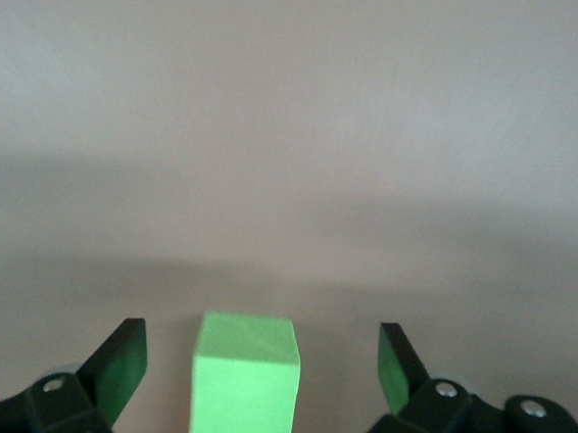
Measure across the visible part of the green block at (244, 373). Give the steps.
Real size ≈ 6.1 cm
Opposite edges: (191, 372), (299, 376)
Size in the image = sqrt((299 - 191)^2 + (376 - 372)^2) = 108 px
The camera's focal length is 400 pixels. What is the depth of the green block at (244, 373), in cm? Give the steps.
Distance from the camera = focal length * real size / size in the image = 400 * 6.1 / 108 = 22.6 cm
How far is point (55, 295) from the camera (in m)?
0.271
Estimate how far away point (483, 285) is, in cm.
29.7
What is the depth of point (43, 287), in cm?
27.0
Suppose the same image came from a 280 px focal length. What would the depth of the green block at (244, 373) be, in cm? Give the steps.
Distance from the camera = focal length * real size / size in the image = 280 * 6.1 / 108 = 15.8 cm
